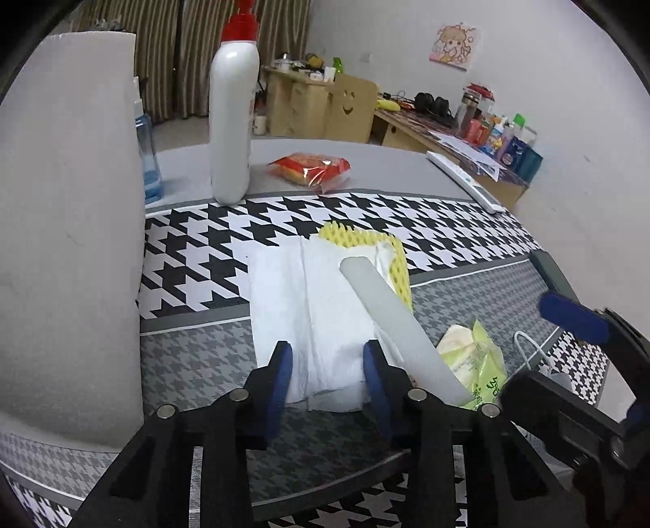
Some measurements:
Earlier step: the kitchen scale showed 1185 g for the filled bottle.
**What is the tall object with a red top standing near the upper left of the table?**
A white bottle

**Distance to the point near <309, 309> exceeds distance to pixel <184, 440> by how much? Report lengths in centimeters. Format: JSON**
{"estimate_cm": 8}

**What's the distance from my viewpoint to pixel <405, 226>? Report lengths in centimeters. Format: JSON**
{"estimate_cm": 24}

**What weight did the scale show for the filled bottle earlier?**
1185 g

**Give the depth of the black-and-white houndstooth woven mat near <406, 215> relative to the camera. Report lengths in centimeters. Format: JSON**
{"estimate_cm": 26}

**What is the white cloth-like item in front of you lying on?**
It is lying on the patterned houndstooth cloth covering the table.

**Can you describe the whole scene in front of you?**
Your black gripper is over a table covered with a houndstooth-patterned cloth, where a white cloth-like item, a yellow bumpy item, a pale rod-shaped object and a green-and-white wrapper lie. A white bottle and a red packet are further back. Behind the table are a cluttered wooden desk, curtains and a white wall with a cartoon picture.

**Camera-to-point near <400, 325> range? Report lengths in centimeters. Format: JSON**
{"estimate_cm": 15}

